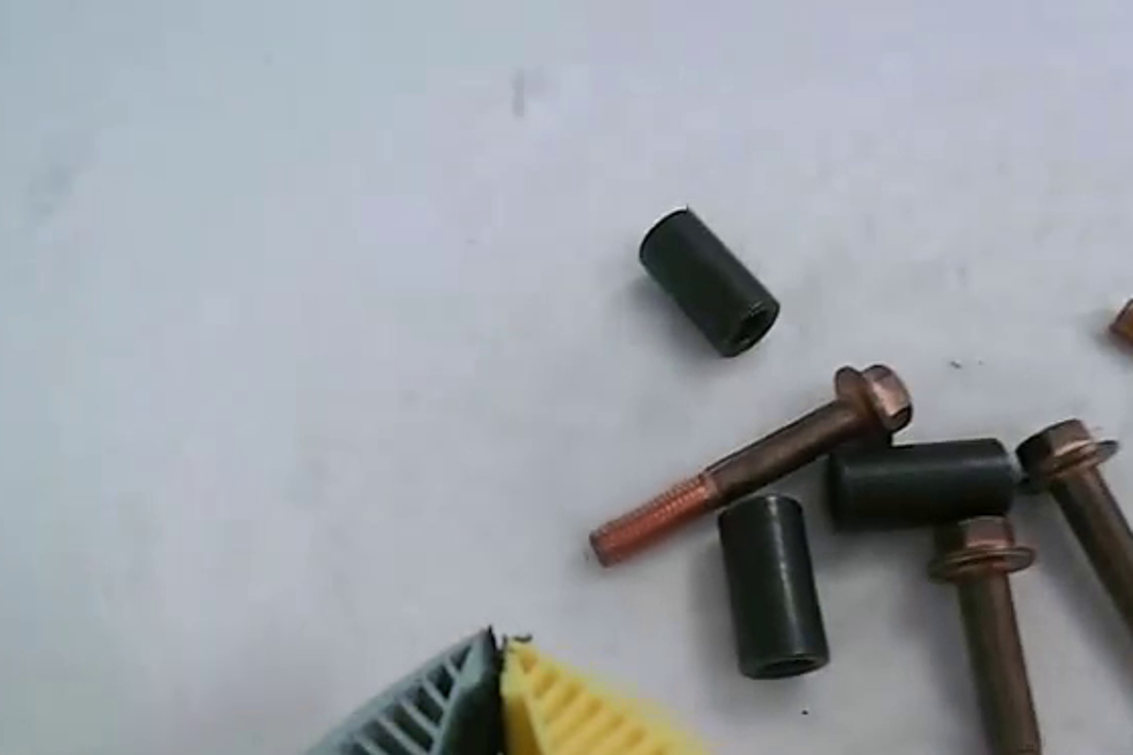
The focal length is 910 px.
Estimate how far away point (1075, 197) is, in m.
0.233
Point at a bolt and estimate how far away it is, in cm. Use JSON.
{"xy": [752, 469], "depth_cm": 20.0}
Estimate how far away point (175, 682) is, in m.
0.206
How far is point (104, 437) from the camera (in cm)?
23.7
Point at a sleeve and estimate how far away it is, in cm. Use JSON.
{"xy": [774, 585], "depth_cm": 18.2}
